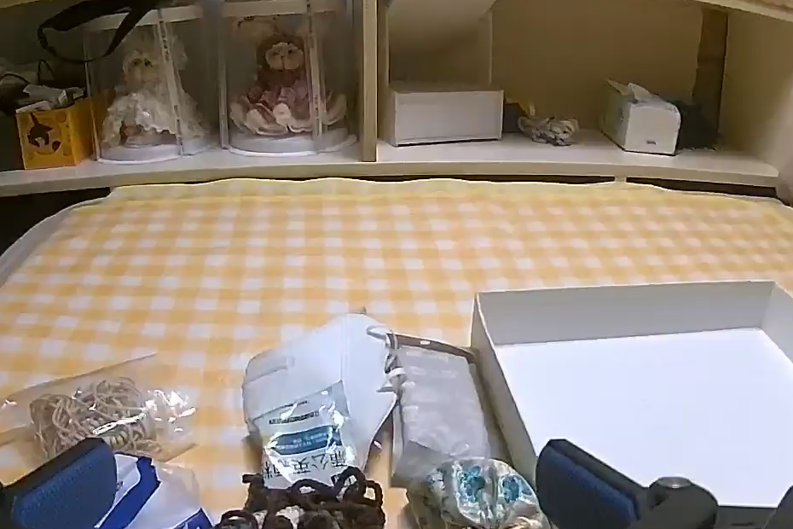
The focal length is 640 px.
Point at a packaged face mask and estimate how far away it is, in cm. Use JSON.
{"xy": [320, 395], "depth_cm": 42.1}
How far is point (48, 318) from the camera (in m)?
0.533
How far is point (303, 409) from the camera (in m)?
0.414
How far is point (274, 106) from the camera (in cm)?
85.6
